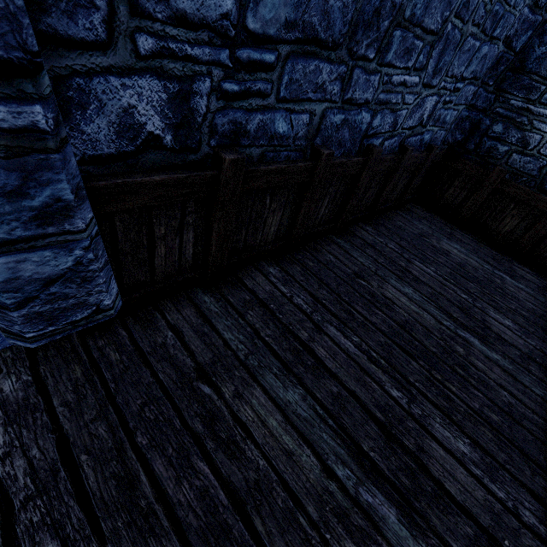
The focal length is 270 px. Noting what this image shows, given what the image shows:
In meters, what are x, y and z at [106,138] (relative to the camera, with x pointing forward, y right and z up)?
(1.27, -0.78, 0.63)

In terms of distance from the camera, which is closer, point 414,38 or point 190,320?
point 190,320

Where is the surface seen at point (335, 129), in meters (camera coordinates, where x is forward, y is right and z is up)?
(2.40, 0.54, 1.26)

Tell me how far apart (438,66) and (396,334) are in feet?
9.39

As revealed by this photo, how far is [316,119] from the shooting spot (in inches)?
84.7

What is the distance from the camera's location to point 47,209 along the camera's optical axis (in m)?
1.07

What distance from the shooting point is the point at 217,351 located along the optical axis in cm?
193

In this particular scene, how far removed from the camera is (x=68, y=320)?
4.82 ft

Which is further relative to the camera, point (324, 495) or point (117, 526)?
point (324, 495)

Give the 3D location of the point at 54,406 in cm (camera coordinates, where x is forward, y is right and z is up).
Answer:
(145, -116, -71)

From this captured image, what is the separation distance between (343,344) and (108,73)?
7.29 ft

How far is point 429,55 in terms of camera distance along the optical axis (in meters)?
2.67

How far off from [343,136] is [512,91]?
3.89m

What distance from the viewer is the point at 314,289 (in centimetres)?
270

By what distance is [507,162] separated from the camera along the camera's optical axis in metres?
4.67

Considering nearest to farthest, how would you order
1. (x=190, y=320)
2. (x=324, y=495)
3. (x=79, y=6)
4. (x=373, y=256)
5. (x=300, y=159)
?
(x=79, y=6), (x=324, y=495), (x=190, y=320), (x=300, y=159), (x=373, y=256)

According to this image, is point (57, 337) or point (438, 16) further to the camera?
point (438, 16)

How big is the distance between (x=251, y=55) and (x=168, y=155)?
0.70 meters

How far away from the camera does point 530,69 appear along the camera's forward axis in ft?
13.4

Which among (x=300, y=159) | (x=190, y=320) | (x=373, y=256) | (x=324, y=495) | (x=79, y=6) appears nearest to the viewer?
(x=79, y=6)

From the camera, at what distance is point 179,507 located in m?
1.29

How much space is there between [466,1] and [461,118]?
235 centimetres

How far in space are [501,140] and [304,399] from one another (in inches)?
218
